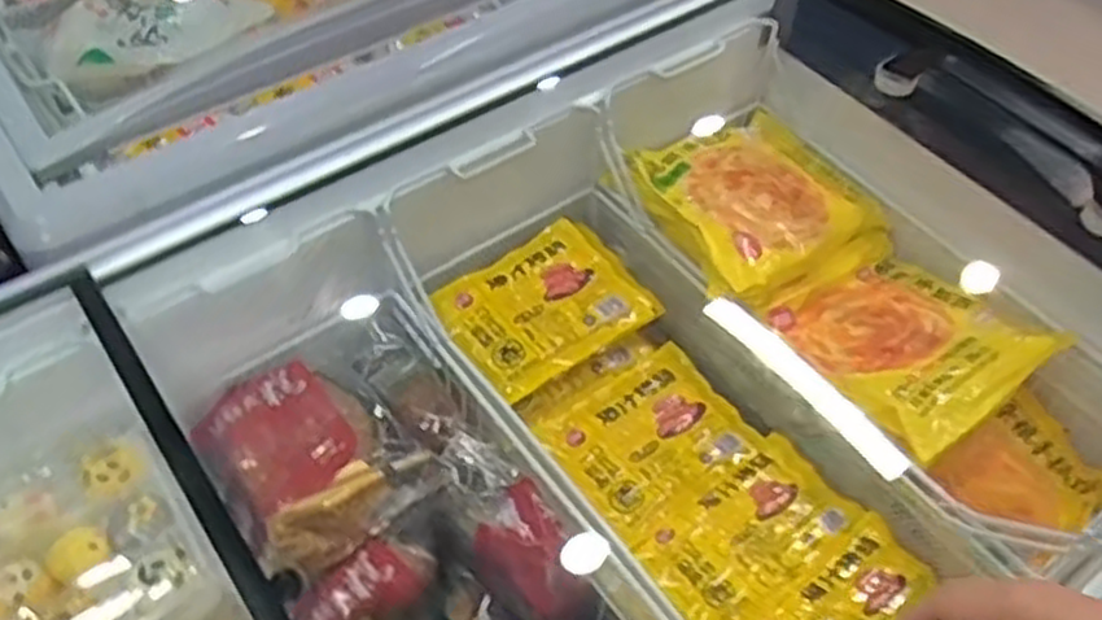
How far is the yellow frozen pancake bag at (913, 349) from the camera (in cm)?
102.8
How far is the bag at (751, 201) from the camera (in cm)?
108.3
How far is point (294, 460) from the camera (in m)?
0.87
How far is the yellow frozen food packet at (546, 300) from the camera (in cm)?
102.1
